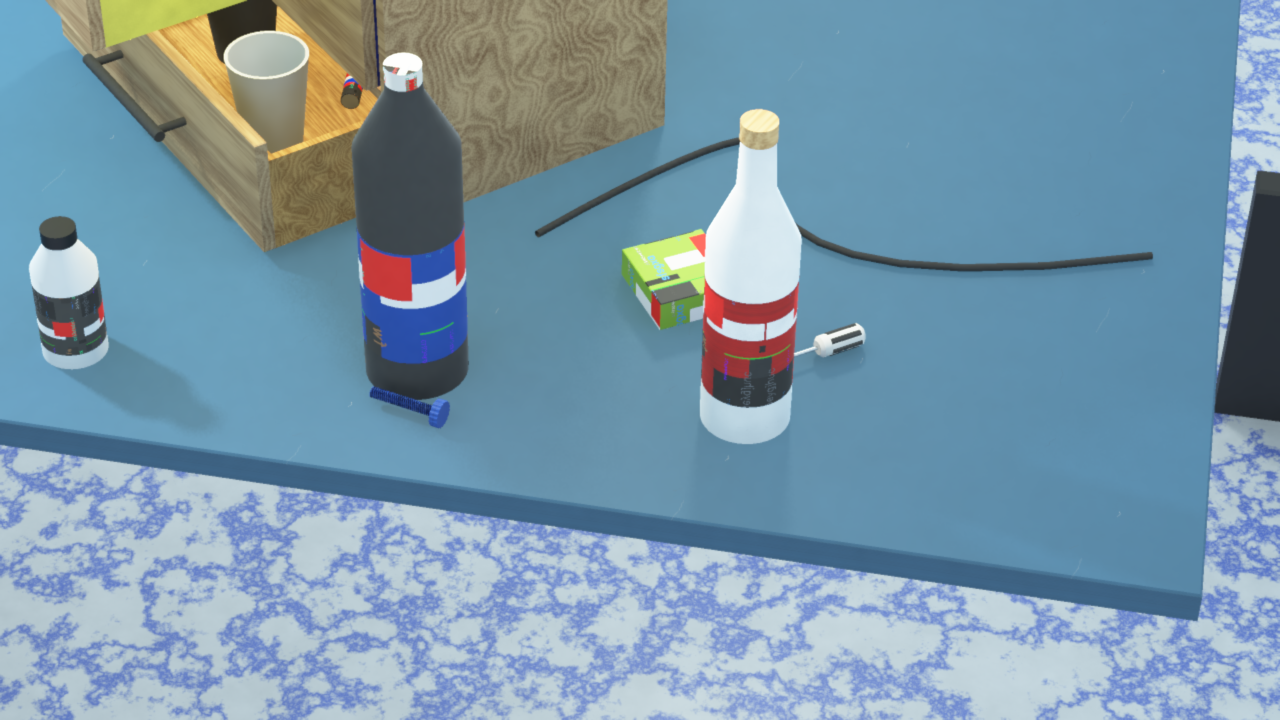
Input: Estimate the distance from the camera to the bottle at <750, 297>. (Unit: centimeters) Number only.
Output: 225
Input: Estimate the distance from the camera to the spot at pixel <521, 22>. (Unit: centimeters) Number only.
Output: 252
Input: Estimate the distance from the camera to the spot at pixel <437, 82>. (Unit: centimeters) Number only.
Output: 250
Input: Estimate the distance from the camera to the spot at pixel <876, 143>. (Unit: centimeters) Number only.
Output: 268
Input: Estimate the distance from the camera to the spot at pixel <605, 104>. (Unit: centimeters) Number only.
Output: 263
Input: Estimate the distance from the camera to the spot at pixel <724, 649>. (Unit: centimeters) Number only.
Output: 336
